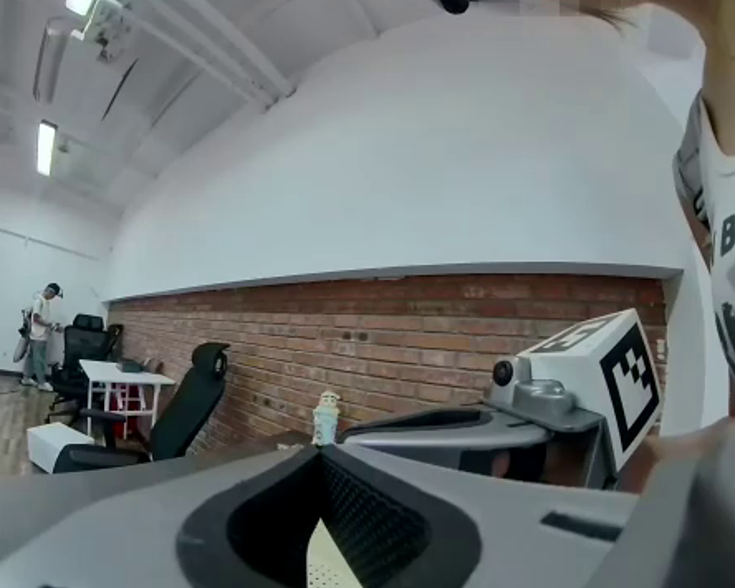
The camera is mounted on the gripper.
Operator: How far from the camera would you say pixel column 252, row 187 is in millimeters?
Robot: about 1331 millimetres
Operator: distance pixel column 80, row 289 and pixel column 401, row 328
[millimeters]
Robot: about 4805 millimetres
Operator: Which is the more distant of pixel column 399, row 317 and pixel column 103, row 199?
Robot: pixel column 103, row 199
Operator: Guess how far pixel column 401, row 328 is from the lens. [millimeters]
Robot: about 929 millimetres
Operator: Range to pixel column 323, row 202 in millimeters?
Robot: about 1062 millimetres
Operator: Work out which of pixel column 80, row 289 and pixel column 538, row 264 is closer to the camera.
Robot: pixel column 538, row 264
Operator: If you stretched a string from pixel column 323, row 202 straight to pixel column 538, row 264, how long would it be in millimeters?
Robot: about 833 millimetres
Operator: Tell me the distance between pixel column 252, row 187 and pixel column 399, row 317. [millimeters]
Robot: about 1128 millimetres
